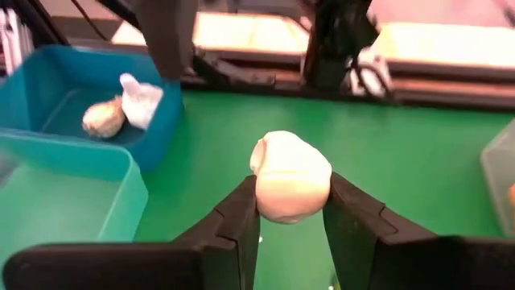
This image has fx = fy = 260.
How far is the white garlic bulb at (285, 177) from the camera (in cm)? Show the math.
True size ≈ 2.5 cm
Endpoints: (257, 177), (330, 177)
Apparent size = 330 − 257 = 73 px
Depth = focal length × true size / apparent size = 260 × 2.5 / 73 = 8.9 cm
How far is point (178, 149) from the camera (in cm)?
31.1
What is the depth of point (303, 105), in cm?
34.6
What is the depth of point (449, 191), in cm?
28.1
